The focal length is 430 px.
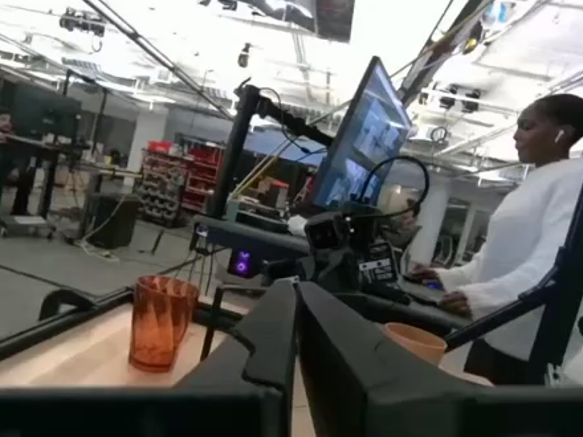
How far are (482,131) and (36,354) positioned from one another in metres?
5.502

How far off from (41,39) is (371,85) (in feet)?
18.328

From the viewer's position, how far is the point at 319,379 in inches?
3.21

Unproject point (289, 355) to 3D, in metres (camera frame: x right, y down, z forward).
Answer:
(0.000, 0.022, 0.069)

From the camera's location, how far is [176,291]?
1.992 feet

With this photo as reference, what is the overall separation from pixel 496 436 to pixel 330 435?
0.045 metres

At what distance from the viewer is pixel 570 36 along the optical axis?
13.616ft

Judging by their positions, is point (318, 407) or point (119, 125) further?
point (119, 125)

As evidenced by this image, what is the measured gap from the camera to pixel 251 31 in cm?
526.4

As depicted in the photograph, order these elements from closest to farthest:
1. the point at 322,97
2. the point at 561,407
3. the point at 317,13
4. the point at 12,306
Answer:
the point at 561,407 < the point at 12,306 < the point at 317,13 < the point at 322,97

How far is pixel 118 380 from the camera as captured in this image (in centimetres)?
57.2

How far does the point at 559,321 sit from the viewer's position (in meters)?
0.763

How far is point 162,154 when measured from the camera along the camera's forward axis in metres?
5.191

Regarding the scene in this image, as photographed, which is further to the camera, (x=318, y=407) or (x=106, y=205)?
(x=106, y=205)

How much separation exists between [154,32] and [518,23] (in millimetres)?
4024

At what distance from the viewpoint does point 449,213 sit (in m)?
5.037

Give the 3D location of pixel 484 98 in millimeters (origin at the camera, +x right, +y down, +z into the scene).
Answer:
(2218, -1390, 5164)
